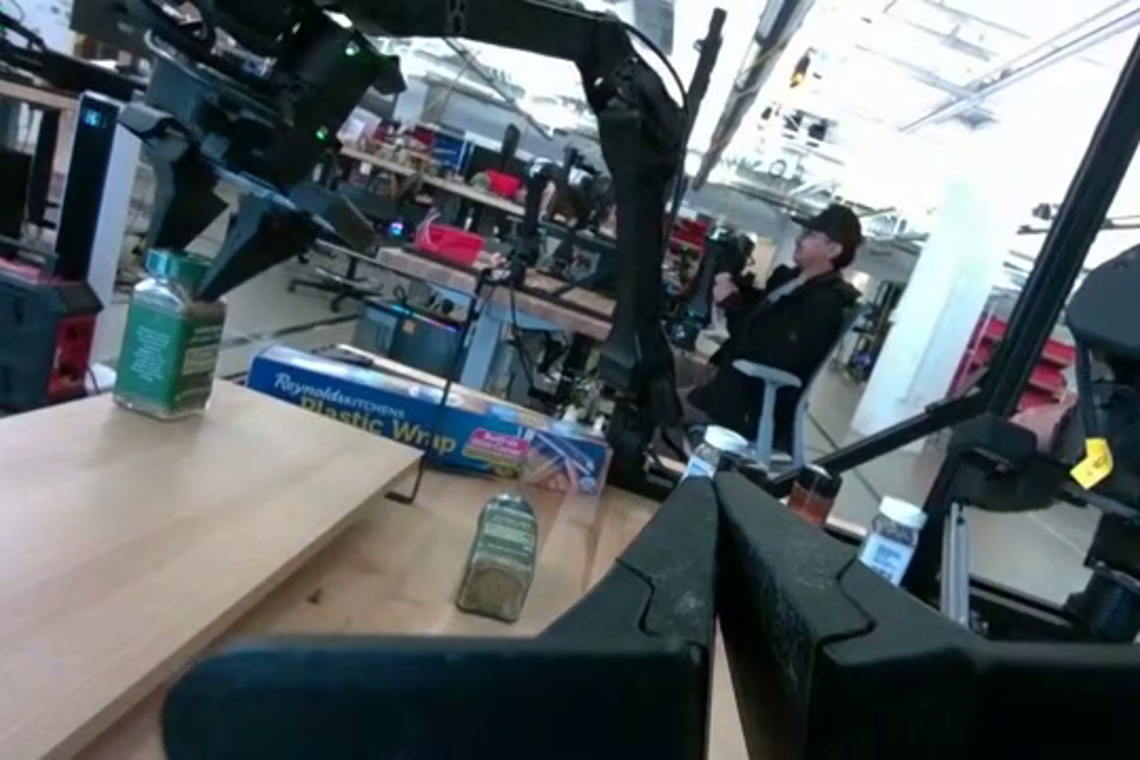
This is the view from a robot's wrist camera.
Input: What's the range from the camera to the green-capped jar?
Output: 17.2 inches
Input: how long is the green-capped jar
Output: 4.3 inches
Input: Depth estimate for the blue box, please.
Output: 26.5 inches
